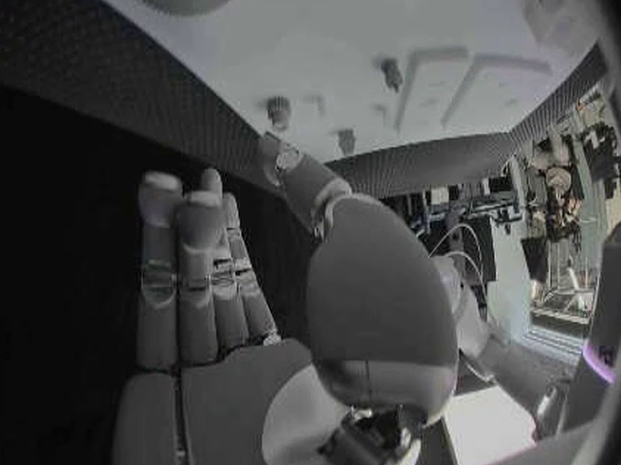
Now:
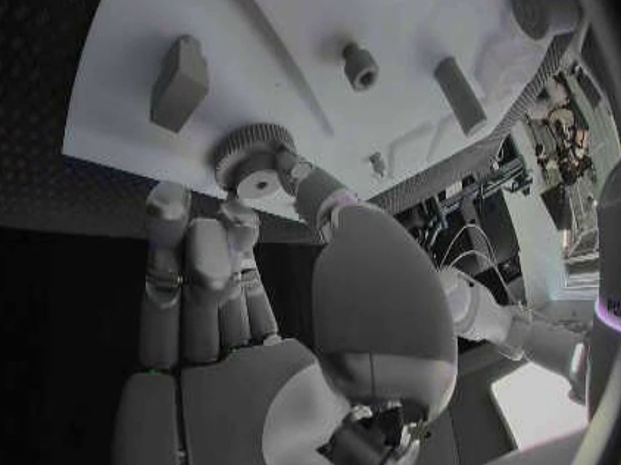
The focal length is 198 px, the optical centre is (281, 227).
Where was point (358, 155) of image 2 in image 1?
[368, 46]
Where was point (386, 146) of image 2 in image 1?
[406, 54]
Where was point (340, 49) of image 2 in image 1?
moved
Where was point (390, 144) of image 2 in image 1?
[412, 54]
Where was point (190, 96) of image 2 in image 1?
moved
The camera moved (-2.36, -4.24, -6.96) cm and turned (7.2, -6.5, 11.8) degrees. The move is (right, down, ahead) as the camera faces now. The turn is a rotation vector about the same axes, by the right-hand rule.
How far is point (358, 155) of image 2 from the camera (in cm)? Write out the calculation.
In image 1: (368, 46)
Lens distortion: too large to triangulate
Estimated depth ≈ 18.6 cm
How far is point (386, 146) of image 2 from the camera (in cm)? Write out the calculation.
In image 1: (406, 54)
Lens distortion: too large to triangulate
Estimated depth ≈ 18.3 cm
